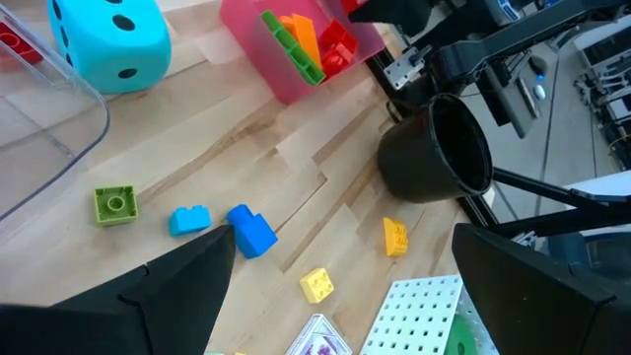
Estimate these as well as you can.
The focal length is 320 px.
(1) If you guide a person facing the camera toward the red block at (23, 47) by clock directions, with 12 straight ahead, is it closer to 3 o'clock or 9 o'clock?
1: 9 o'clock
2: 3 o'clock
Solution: 2
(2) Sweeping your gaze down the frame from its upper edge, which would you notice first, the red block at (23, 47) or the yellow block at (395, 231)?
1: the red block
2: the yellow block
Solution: 1
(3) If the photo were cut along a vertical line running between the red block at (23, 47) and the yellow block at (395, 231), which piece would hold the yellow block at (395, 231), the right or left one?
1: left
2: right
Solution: 2
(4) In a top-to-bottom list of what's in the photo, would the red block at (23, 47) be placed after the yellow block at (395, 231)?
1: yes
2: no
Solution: 2
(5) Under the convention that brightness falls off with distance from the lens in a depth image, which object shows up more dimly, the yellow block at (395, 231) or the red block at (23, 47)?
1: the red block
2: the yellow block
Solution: 2
